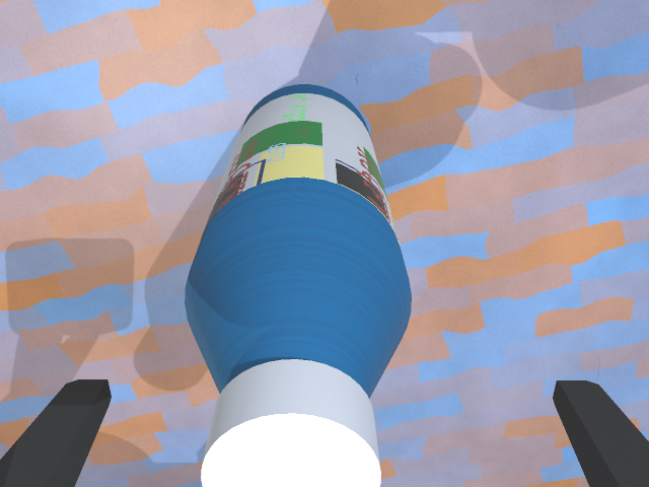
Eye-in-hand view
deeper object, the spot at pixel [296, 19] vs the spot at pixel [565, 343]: The spot at pixel [565, 343]
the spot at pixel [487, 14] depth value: 0.220 m
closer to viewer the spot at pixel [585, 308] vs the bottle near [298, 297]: The bottle near [298, 297]
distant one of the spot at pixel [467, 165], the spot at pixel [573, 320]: The spot at pixel [573, 320]
